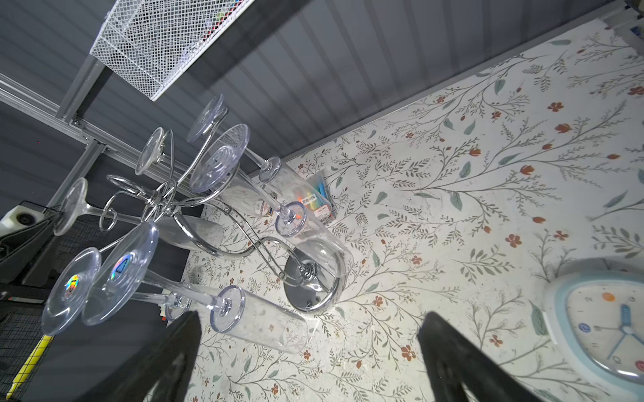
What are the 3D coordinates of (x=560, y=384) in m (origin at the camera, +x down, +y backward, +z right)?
(0.186, -0.238, 0.265)

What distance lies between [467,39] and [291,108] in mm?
397

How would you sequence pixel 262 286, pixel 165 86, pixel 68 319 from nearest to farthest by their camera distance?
pixel 68 319
pixel 165 86
pixel 262 286

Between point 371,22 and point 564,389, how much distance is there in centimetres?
55.3

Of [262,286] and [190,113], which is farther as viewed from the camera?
[190,113]

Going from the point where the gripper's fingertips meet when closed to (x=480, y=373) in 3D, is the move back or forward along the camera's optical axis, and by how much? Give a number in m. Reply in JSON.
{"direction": "back", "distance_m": 0.028}

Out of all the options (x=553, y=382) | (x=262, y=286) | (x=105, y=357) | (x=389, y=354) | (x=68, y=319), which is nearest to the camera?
(x=68, y=319)

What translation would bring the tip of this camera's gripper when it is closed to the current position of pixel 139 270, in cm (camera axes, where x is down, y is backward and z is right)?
(-0.3, -5.8, -11.4)

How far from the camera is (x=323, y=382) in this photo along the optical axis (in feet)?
1.229

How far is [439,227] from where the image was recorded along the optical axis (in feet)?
1.217

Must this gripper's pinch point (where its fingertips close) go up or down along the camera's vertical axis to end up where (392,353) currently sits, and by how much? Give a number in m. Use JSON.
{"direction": "down", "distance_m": 0.170}

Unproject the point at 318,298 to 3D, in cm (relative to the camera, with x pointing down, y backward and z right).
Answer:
(18.3, -42.8, 1.5)

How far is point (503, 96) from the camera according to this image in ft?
1.308

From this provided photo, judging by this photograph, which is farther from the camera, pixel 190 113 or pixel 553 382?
pixel 190 113

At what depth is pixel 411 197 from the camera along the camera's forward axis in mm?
421

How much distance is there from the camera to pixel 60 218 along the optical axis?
28.1 cm

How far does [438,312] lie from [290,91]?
519 millimetres

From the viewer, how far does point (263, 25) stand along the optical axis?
0.442 meters

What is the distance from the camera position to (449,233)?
0.359 metres

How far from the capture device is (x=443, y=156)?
16.48 inches

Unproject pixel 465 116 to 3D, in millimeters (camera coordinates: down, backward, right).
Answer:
(-141, -426, 295)

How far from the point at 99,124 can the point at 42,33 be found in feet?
0.825

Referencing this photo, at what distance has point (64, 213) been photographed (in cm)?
28.3

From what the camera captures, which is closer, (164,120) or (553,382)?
(553,382)

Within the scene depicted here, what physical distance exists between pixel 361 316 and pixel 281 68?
504 mm

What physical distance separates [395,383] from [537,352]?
0.562 ft

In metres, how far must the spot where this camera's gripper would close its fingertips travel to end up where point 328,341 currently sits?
0.362
